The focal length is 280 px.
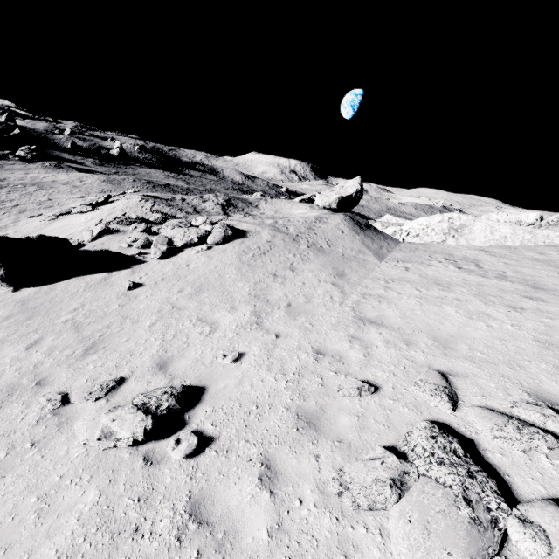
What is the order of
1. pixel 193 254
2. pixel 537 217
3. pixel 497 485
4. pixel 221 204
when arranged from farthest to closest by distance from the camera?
pixel 537 217, pixel 221 204, pixel 193 254, pixel 497 485

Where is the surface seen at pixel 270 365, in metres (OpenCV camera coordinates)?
(-0.22, 2.09, 6.78)

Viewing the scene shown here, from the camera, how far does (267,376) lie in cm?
643

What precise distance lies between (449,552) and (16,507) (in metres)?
5.89

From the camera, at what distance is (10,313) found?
34.4 feet

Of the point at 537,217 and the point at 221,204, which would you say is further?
the point at 537,217

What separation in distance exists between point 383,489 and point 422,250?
14805 millimetres

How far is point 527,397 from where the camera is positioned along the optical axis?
16.6 feet

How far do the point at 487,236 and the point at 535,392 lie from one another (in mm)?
14388

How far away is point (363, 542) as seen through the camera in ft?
11.0

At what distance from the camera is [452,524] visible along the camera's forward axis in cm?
323

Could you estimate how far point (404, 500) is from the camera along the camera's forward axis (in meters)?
3.56

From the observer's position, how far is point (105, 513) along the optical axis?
400cm

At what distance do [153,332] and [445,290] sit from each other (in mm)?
10073

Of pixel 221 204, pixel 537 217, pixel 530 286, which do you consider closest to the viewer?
pixel 530 286

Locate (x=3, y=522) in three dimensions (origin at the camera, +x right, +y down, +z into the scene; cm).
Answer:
(-393, 347, 399)

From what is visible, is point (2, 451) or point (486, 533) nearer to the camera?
point (486, 533)

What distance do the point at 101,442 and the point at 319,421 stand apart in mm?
3916

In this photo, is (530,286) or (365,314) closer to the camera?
(365,314)

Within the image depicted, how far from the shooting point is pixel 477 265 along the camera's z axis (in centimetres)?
1245

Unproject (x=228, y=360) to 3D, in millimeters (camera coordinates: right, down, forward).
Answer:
(-1279, 2022, 6996)

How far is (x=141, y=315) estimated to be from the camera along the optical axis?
9.71 meters

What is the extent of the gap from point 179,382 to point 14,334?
6762mm
